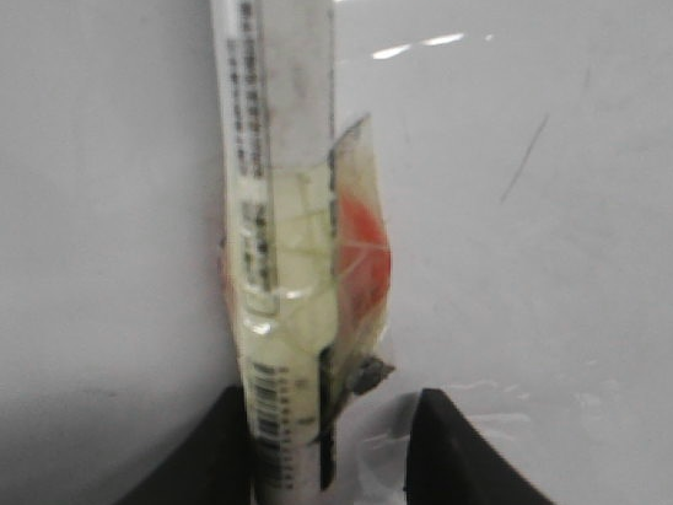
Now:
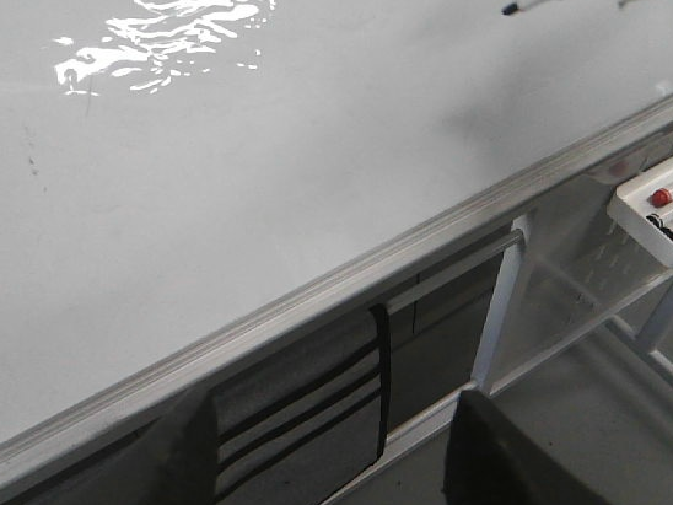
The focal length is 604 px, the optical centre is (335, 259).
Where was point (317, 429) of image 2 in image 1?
out of view
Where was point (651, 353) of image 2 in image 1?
out of view
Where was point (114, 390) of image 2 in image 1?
out of view
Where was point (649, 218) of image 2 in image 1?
out of view
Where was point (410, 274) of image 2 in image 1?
out of view
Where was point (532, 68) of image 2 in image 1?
out of view
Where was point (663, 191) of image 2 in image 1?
out of view
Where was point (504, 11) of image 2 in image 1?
out of view
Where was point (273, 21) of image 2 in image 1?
out of view
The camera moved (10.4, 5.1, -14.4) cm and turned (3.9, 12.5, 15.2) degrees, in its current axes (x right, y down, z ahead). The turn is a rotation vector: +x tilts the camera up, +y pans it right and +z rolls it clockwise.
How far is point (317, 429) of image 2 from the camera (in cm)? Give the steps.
In image 1: out of view, so can't triangulate
Depth ≈ 50.4 cm
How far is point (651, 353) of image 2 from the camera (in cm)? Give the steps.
In image 1: out of view, so can't triangulate
Depth ≈ 114.6 cm
